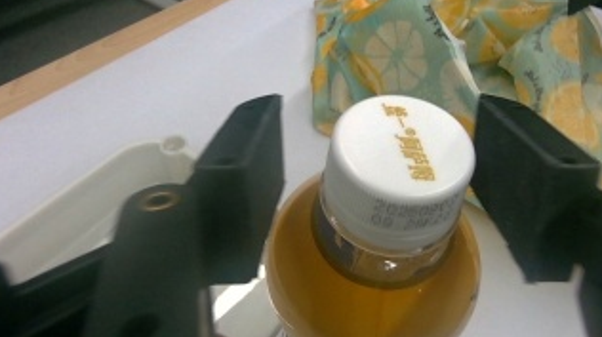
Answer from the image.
How far back from the lens is the cloth?
A: 8.3 inches B: 3.1 inches C: 5.1 inches D: 13.7 inches
D
width of the white cap?
A: 1.9 inches B: 0.6 inches C: 1.1 inches
C
